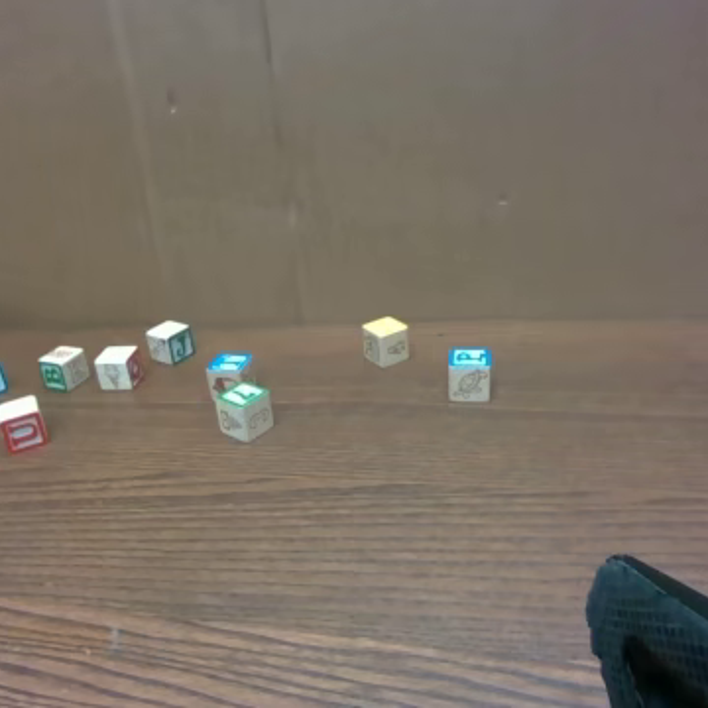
Question: In order to align with the white cube at pixel (384, 333), should the arm translate left or right?
Answer: right

Question: How far is it, along the gripper's heading, from the fingertips to the green-faced cube at pixel (244, 406)? Report lengths in cm. Just the number.
Answer: 32.9

Question: lateral delta fingertips to the green-faced cube at pixel (244, 406)
Report lengths in cm. Just the number. Positive means left.
Answer: +3.1

Question: Quick check: fingertips to the white cube at pixel (384, 333), along the approach axis, how far? Report lengths in cm. Just the number.
Answer: 41.9

